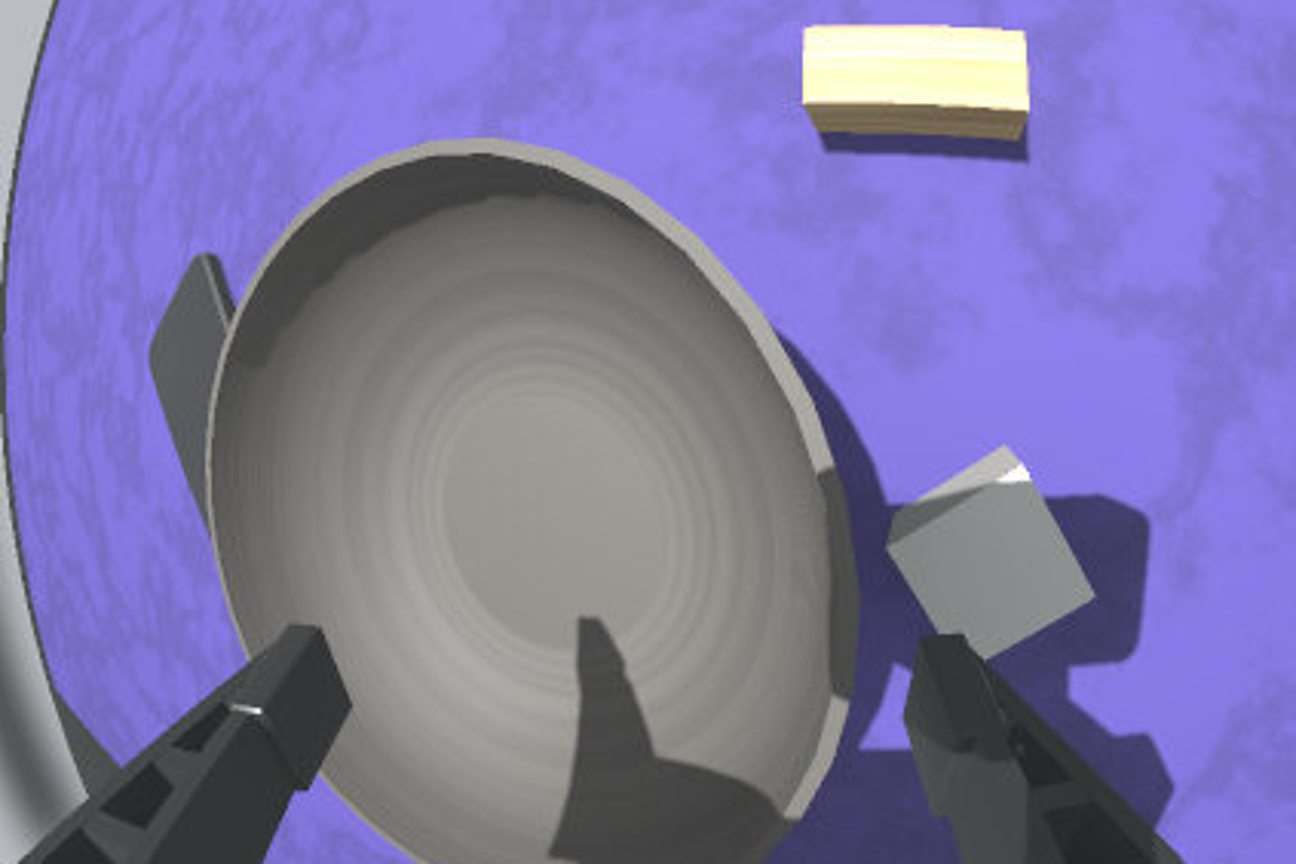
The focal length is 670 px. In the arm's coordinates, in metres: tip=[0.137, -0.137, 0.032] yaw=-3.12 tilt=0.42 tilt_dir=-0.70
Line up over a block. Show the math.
Block: at (917, 81)
Going straight down, the gripper lands at: (730, 565)
Offset right in the picture ≈ 0.042 m
Offset up in the picture ≈ 0.102 m
Picture right, in the arm's axes = (cos(yaw), sin(yaw)) = (cos(-3.12), sin(-3.12)) = (-1.000, -0.022)
Picture up, in the arm's axes = (-sin(yaw), cos(yaw)) = (0.022, -1.000)
Move = offset right · picture right + offset up · picture up = 0.042 · (-1.000, -0.022) + 0.102 · (0.022, -1.000) = (-0.040, -0.103) m
Goal = tip + move = (0.137, -0.137) + (-0.040, -0.103) = (0.097, -0.240) m
Distance to move = √((-0.040)² + (-0.103)²) = 0.110 m
Lined up already (within 0.02 m)? 0.110 ≥ 0.02, so no
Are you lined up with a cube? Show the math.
Cube: at (988, 556)
Going straight down, the gripper lands at: (730, 565)
Offset right in the picture ≈ 0.055 m
Offset up in the picture ≈ 0.012 m
Picture right, in the arm's axes = (cos(yaw), sin(yaw)) = (cos(-3.12), sin(-3.12)) = (-1.000, -0.022)
Picture up, in the arm's axes = (-sin(yaw), cos(yaw)) = (0.022, -1.000)
Move = offset right · picture right + offset up · picture up = 0.055 · (-1.000, -0.022) + 0.012 · (0.022, -1.000) = (-0.055, -0.013) m
Goal = tip + move = (0.137, -0.137) + (-0.055, -0.013) = (0.082, -0.150) m
Distance to move = √((-0.055)² + (-0.013)²) = 0.057 m
Lined up (within 0.02 m)? 0.057 ≥ 0.02, so no
